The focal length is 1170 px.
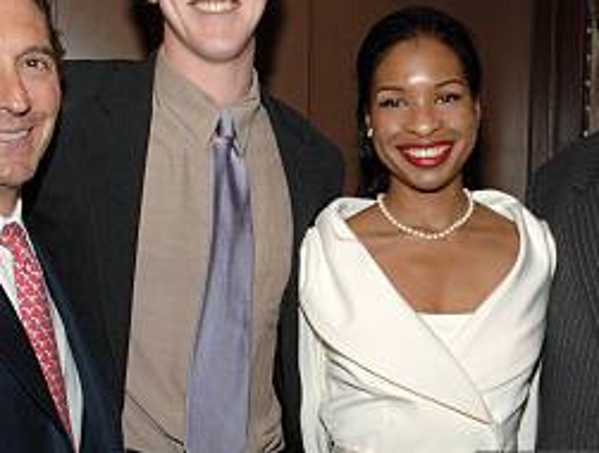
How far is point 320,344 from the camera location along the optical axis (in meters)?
2.16

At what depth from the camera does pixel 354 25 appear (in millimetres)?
3290

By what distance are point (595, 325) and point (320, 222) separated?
1.79 ft

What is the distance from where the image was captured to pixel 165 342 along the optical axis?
213 centimetres

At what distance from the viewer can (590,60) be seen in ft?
11.0

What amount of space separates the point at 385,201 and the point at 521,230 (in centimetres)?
27

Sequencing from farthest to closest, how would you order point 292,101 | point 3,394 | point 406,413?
1. point 292,101
2. point 406,413
3. point 3,394

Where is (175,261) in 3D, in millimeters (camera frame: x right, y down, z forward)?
(-227, 65, 2162)

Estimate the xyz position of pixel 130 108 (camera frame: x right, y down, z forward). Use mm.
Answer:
(-316, -219, 2244)

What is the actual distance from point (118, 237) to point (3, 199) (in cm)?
34

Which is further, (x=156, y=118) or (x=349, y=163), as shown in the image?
(x=349, y=163)

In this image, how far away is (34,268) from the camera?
183cm

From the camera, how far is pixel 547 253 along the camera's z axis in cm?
218

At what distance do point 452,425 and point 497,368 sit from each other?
133 mm

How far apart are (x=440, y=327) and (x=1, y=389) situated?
804 millimetres

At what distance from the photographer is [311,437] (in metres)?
2.20

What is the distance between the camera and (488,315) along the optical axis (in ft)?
6.77

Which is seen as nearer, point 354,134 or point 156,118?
point 156,118

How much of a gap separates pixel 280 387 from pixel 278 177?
16.2 inches

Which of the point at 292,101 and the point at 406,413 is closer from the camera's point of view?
the point at 406,413

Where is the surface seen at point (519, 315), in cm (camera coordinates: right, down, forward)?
(39, 16, 208)

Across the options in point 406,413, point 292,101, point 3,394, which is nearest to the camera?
point 3,394

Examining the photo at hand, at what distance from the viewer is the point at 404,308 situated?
2051mm
